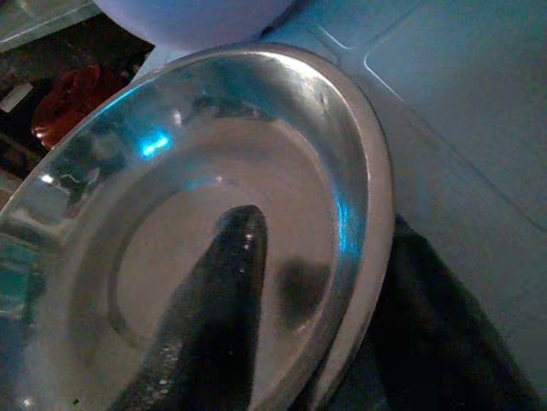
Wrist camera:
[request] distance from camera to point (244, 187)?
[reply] Looks like 5.8 inches.
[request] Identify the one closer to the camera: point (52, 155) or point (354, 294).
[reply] Going with point (354, 294).
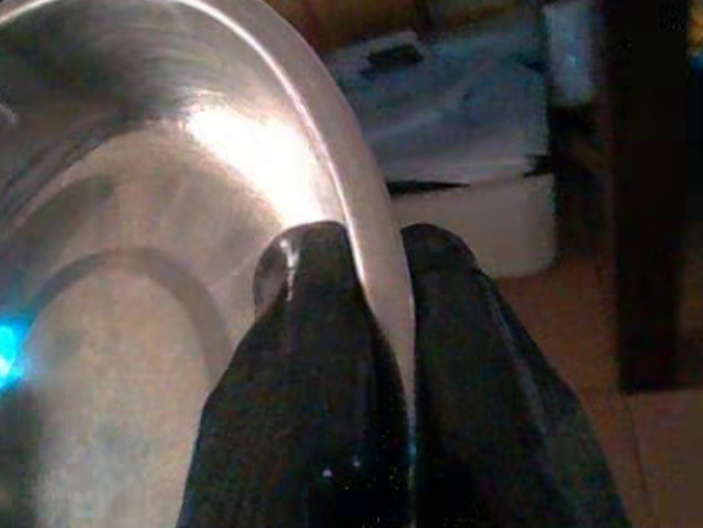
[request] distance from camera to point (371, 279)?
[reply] Looks like 3.0 inches.
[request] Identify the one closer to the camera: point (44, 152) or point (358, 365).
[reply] Going with point (358, 365).
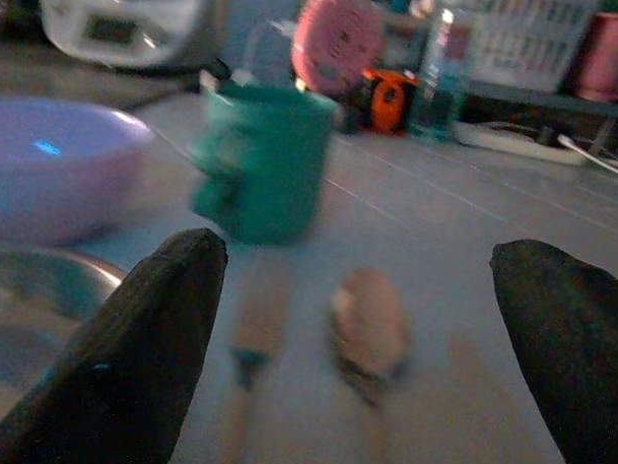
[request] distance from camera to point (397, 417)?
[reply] Looks like 6.3 inches.
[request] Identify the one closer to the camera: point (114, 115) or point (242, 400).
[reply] Going with point (242, 400).
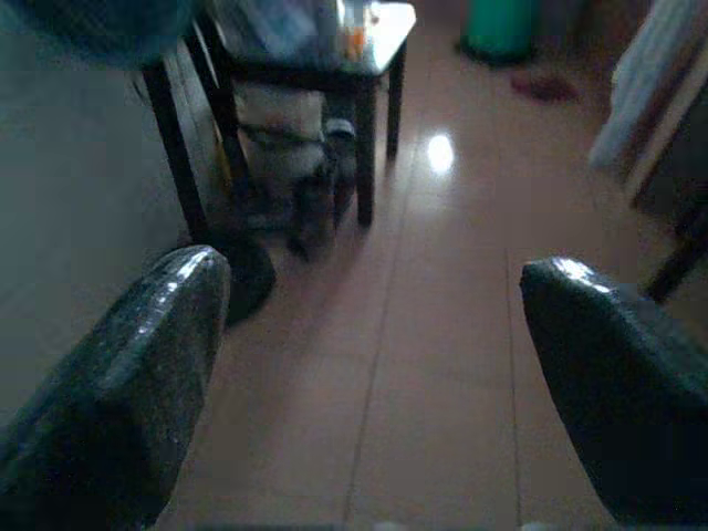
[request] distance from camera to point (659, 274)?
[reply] Looks like 35.1 inches.
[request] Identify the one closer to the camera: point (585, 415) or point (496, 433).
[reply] Going with point (585, 415).
